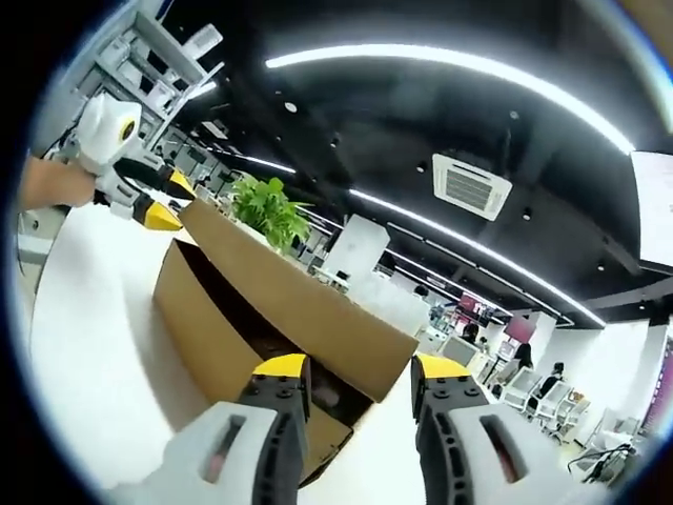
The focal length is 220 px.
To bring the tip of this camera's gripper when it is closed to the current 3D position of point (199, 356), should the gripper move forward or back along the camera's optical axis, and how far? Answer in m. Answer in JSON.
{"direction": "forward", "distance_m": 0.026}

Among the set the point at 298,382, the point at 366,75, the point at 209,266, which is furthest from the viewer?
the point at 366,75

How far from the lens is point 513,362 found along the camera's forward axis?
198.3 cm

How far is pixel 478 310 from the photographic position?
9.831 feet

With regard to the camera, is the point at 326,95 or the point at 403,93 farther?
the point at 326,95

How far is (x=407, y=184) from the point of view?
3.337 m

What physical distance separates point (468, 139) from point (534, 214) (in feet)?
4.402

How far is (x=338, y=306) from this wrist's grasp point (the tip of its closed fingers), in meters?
0.033

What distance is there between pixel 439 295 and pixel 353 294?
3.970 metres

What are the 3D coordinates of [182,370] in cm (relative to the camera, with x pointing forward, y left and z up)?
(14.9, 17.1, -11.5)

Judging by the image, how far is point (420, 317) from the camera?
115.9 centimetres

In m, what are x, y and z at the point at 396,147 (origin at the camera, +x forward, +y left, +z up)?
(2.671, -0.578, 1.444)

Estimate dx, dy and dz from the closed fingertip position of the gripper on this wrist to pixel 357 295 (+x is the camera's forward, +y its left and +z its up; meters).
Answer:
(1.144, -0.008, -0.171)

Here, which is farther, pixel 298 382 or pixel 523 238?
pixel 523 238

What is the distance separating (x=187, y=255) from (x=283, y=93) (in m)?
3.380

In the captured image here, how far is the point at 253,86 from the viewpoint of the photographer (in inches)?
97.56

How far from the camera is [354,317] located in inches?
4.85

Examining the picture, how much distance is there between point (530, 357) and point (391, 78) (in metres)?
3.592

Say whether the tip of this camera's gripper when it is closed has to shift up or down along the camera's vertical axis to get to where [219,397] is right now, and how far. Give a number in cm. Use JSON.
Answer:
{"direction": "down", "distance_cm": 6.8}

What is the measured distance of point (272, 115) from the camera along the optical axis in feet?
10.280

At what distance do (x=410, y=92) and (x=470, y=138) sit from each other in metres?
0.788

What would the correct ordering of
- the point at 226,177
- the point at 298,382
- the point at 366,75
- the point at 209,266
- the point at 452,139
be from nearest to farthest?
1. the point at 298,382
2. the point at 209,266
3. the point at 366,75
4. the point at 452,139
5. the point at 226,177

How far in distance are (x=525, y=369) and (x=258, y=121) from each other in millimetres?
5848

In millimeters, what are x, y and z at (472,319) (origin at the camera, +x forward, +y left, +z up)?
(3014, -1863, -992)

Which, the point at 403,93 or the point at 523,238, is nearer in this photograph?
the point at 403,93

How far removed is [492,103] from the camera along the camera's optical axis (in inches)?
52.28

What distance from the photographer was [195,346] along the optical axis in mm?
158
